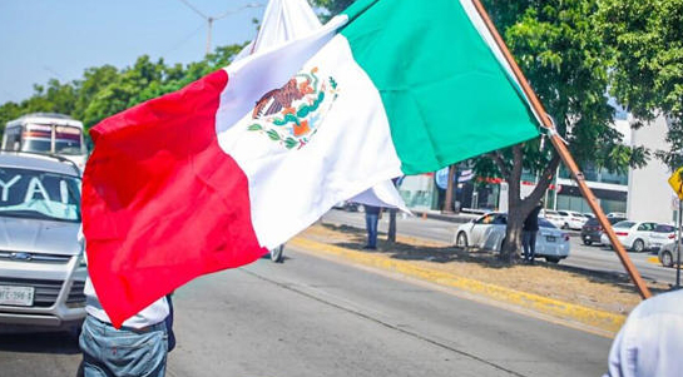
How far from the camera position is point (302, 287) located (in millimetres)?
14001

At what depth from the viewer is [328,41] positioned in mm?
4741

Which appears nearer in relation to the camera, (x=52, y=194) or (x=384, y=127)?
(x=384, y=127)

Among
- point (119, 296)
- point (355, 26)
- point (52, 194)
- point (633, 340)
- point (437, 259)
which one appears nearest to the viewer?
point (633, 340)

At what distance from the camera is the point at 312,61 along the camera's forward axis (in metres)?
4.73

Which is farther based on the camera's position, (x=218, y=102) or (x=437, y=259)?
(x=437, y=259)

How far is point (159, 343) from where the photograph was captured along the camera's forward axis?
14.0 ft

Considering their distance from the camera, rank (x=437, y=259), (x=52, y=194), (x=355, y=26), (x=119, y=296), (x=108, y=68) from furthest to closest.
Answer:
(x=108, y=68), (x=437, y=259), (x=52, y=194), (x=355, y=26), (x=119, y=296)

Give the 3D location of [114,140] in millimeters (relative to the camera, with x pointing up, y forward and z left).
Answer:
(228, 4188, 1086)

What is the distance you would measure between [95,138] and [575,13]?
15262 millimetres

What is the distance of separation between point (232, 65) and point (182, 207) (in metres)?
0.86

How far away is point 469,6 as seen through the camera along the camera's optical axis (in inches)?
183

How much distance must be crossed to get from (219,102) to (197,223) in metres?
0.69

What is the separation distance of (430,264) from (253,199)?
1449 cm

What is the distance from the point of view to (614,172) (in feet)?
71.8

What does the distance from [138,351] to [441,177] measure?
35839 mm

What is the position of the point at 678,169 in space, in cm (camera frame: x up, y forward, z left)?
(38, 1751, -681)

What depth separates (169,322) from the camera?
503 cm

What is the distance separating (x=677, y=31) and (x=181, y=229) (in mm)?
13146

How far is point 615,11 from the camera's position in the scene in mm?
16069

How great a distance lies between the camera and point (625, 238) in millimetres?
39816

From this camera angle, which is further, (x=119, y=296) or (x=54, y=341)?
(x=54, y=341)

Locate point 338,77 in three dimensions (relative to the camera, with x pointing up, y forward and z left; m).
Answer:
(0.60, 4.70, 0.01)
